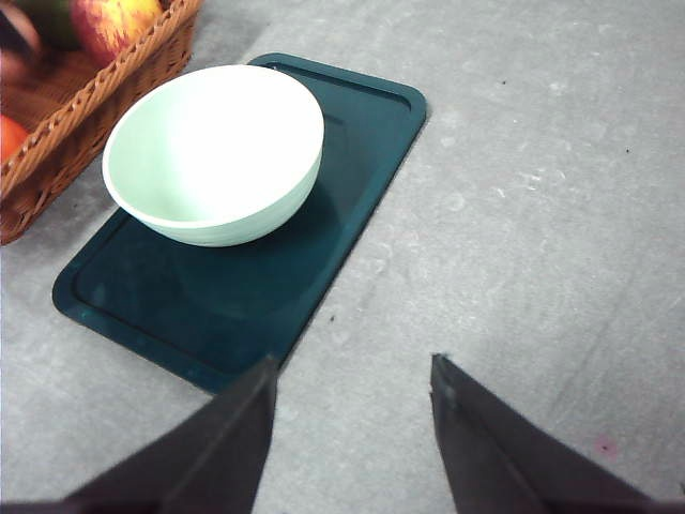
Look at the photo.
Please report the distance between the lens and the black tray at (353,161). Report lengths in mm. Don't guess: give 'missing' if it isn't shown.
I'd estimate 353 millimetres.
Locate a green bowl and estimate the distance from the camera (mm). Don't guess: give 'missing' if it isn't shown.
(215,150), 345 millimetres
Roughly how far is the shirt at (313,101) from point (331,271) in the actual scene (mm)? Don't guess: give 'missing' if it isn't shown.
missing
